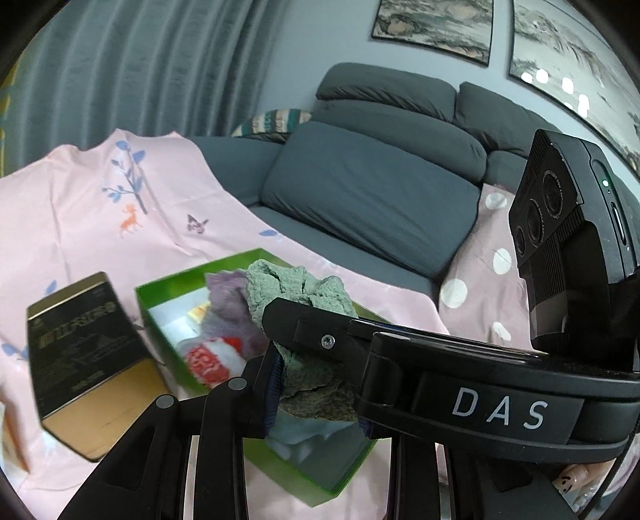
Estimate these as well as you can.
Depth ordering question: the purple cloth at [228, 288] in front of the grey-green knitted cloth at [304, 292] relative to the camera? No
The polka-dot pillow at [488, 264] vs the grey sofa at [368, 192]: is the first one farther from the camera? No
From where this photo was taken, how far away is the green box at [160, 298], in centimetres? The green box at [160, 298] sits about 25.3 centimetres away.
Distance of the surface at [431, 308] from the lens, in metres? Around 0.444 metres.
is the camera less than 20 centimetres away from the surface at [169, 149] No
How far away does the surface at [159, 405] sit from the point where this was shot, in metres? Depth: 0.061 metres.
